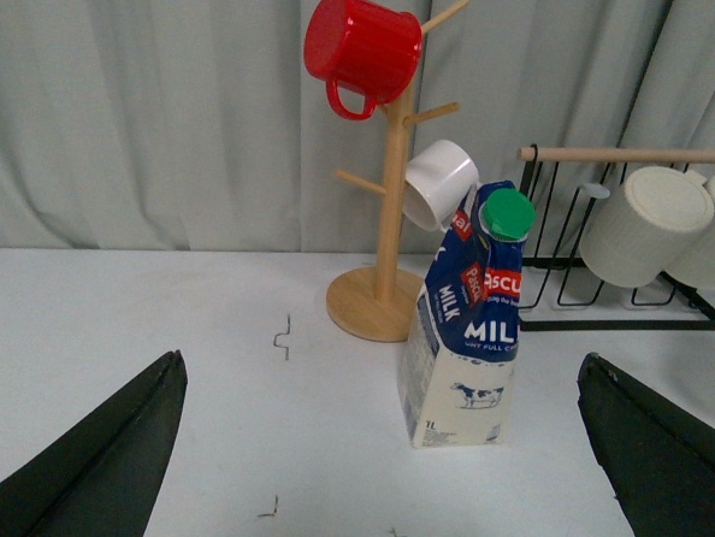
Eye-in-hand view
<question>gripper close to the small white mug located at (438, 181): should it move right or left to back off?</question>
<answer>Left.</answer>
<question>closer to the fingertips — the mug tree located at (393, 199) or the red mug located at (359, 45)?</question>
<answer>The red mug.</answer>
<question>After the gripper moves 20 cm in its pointing direction, are the fingertips beyond the point level with the small white mug located at (438, 181)? Write 1 for yes and 0 for no.</question>
<answer>0</answer>
<question>is the small white mug located at (438, 181) down or up from the red mug located at (359, 45) in the frame</question>
<answer>Down.</answer>
